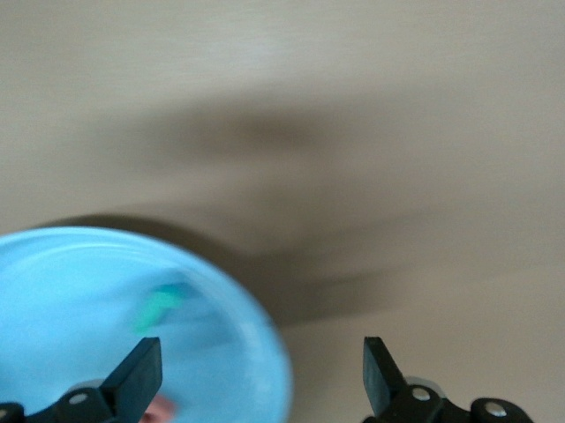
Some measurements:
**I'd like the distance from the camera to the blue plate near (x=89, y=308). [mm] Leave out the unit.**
189

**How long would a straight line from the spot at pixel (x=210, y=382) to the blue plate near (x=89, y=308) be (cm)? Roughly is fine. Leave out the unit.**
8

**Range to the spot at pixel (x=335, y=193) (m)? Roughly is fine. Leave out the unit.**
0.18

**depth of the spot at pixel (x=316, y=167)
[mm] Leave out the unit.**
178

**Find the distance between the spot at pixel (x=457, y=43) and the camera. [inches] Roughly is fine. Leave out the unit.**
6

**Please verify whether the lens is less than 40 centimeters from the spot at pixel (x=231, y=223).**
Yes

